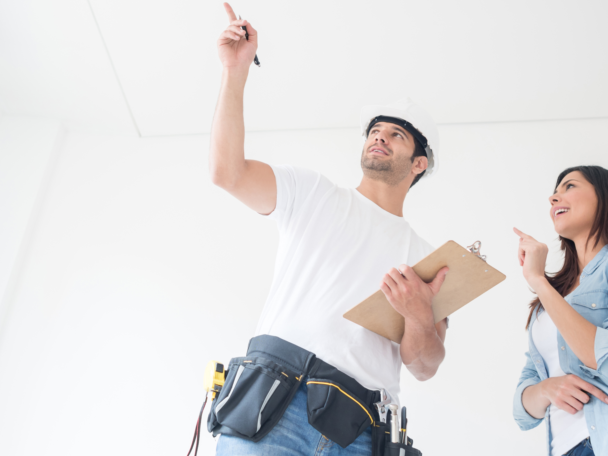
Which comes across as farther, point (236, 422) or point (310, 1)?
point (310, 1)

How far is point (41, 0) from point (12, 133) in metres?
0.77

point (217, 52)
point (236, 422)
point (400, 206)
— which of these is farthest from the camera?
point (217, 52)

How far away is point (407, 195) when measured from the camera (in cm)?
295

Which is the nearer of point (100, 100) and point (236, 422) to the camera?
point (236, 422)

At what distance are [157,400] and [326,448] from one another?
1.46 meters

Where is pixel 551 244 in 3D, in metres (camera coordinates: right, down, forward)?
(0.90, 0.07, 2.68)

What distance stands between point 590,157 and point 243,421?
7.04ft

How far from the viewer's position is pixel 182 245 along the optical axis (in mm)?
2907

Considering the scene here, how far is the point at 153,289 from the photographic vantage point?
2815 millimetres

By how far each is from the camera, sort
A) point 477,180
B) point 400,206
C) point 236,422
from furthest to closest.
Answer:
point 477,180, point 400,206, point 236,422

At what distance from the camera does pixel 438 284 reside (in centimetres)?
134

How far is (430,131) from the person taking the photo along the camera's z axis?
1.82 metres

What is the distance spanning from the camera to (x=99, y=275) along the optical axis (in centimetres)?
288

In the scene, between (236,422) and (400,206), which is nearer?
(236,422)

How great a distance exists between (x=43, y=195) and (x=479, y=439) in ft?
6.87

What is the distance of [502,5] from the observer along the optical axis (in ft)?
8.30

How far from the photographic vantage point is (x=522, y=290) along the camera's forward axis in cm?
263

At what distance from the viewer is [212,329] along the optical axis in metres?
2.69

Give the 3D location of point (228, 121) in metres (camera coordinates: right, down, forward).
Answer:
(-0.15, -0.21, 1.38)

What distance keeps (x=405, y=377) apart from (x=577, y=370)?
105cm

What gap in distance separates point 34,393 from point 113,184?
1.01 metres

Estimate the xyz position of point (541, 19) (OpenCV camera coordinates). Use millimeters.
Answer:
(815, -722, 2580)
